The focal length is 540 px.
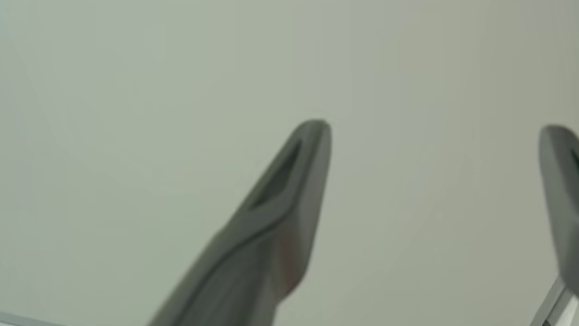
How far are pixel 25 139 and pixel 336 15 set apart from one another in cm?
44.8

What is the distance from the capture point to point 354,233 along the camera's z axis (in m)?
0.81

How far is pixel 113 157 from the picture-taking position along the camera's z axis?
2.637ft

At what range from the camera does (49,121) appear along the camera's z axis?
0.79 m

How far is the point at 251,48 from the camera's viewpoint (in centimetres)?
68.9

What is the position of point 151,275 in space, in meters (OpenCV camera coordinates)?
(-0.201, 0.168, 0.907)

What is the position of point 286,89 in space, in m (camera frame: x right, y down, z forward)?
(-0.004, -0.095, 0.709)

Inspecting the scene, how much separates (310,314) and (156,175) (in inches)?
12.92

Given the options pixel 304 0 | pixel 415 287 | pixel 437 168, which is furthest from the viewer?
pixel 415 287

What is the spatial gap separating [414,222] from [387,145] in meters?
0.14

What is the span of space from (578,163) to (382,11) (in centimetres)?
58.5

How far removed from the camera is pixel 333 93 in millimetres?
701

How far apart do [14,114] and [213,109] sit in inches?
9.96

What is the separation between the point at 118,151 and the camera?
0.80 meters

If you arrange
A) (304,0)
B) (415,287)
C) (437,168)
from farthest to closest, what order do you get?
(415,287) → (437,168) → (304,0)

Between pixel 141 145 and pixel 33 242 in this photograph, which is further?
pixel 33 242

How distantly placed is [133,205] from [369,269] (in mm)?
351

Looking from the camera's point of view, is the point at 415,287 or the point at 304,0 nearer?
the point at 304,0

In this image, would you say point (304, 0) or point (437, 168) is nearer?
point (304, 0)

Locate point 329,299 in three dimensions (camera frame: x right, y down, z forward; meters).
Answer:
(0.064, 0.218, 0.888)

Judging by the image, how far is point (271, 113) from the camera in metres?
0.73

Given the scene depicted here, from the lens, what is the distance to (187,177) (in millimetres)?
802

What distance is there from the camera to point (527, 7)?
0.60m
